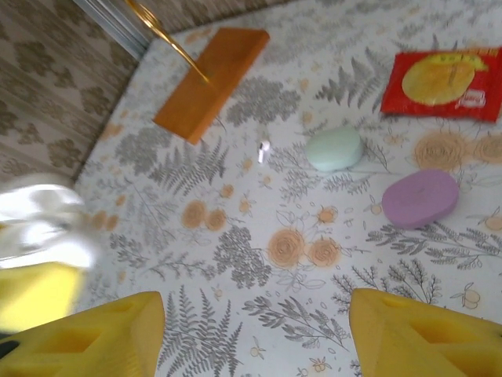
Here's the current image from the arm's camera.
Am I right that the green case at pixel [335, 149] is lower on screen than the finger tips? No
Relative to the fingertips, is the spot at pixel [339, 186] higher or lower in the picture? Higher
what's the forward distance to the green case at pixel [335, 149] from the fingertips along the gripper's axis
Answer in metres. Around 0.230 metres
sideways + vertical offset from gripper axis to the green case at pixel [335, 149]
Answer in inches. 3.3 inches right, 1.0 inches down
